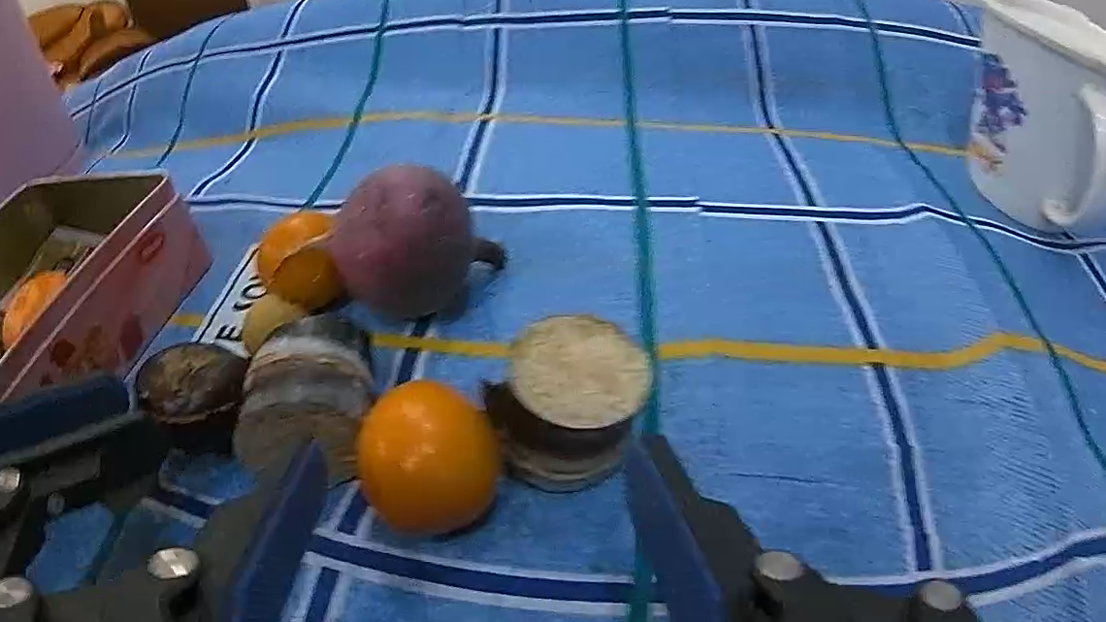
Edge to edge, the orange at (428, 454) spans 4 centimetres.
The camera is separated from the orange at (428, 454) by 13 centimetres.
